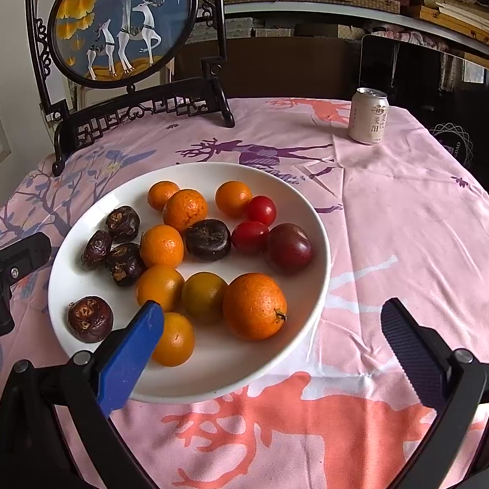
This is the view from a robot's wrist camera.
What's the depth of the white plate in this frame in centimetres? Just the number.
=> 15.7
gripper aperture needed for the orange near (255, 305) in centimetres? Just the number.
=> 4.1
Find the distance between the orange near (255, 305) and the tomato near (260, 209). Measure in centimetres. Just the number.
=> 10.6
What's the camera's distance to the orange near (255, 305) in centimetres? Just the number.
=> 15.3
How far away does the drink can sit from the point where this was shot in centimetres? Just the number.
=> 38.2
